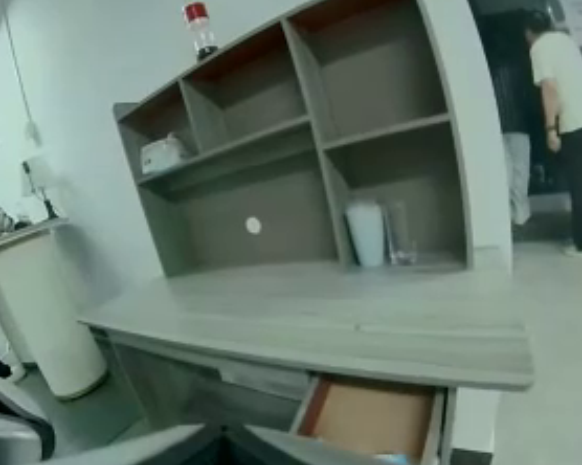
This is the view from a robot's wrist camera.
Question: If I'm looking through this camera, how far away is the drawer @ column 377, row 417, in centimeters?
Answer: 43.6 cm.

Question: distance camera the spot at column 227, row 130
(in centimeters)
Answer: 86.9 cm.

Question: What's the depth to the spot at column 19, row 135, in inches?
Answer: 57.8 in.

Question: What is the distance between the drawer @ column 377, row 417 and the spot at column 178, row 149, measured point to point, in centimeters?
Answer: 85.6 cm.

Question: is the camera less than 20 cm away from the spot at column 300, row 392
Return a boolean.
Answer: False

